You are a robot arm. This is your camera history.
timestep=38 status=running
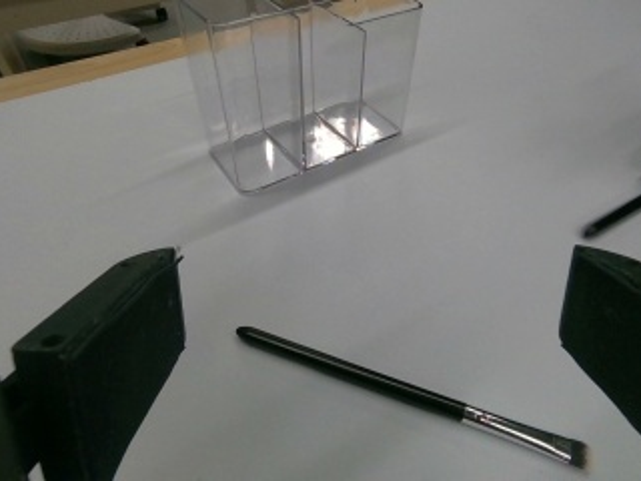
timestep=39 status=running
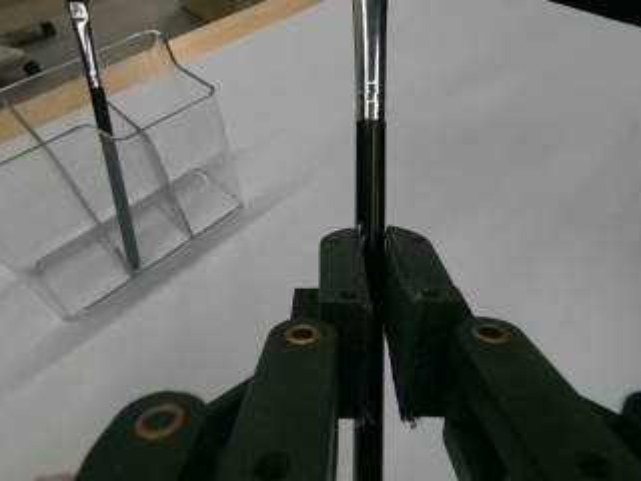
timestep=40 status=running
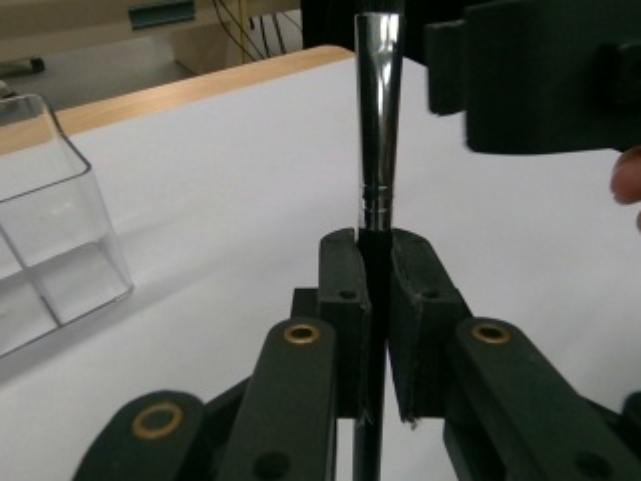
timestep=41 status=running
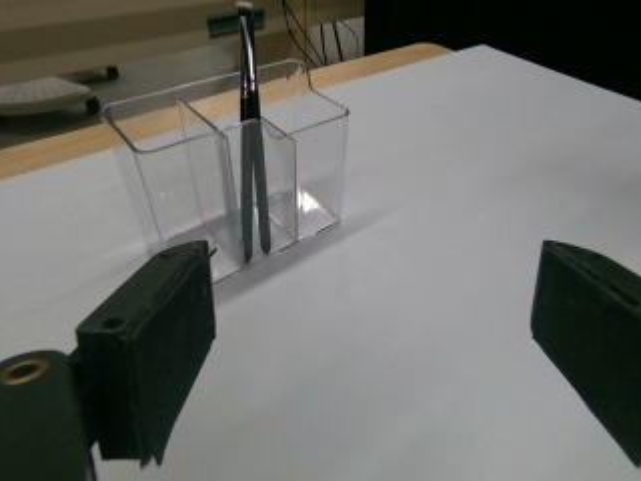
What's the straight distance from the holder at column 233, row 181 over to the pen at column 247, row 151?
1.8 cm

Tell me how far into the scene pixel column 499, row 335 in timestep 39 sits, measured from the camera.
6.9 cm

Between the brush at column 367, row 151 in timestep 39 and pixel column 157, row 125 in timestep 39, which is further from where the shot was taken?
Pixel column 157, row 125 in timestep 39

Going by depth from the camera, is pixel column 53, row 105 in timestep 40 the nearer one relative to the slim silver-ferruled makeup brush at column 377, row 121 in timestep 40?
No

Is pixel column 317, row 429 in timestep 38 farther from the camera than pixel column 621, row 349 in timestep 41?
Yes

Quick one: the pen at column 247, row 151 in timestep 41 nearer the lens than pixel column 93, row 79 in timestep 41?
Yes

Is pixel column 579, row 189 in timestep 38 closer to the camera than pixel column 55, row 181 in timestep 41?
Yes

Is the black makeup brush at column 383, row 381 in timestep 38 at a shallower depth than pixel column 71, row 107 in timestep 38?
Yes

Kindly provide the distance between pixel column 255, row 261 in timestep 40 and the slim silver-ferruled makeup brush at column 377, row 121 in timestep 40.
20.7 cm

